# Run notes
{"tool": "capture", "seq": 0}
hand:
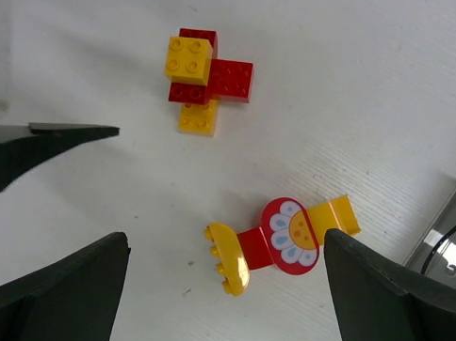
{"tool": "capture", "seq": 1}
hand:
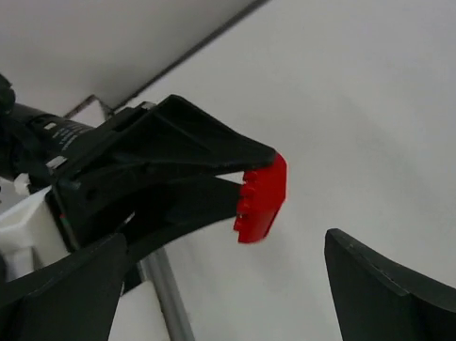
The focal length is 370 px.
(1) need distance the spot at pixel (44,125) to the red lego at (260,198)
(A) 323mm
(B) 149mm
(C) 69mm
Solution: B
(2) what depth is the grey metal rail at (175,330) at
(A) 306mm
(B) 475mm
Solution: B
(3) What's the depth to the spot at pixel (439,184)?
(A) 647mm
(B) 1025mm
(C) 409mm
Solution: C
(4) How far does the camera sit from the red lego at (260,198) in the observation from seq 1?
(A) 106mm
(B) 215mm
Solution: B
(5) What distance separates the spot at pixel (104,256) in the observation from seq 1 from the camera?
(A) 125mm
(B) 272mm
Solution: A
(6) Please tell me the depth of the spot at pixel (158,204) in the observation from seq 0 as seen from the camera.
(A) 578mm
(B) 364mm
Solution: B
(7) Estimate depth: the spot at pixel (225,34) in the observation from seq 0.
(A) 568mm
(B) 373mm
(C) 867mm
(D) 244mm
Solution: B
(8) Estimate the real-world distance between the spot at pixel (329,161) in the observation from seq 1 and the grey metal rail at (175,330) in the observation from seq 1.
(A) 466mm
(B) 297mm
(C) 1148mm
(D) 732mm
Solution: B
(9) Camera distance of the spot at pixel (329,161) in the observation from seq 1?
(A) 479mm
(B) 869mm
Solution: A
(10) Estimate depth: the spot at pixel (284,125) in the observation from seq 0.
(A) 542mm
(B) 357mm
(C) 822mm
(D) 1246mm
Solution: B
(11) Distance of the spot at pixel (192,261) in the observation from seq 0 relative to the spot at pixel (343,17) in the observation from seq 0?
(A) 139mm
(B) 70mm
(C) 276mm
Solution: C
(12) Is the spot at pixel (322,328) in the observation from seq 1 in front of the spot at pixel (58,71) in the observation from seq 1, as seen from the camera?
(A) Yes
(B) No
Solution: A
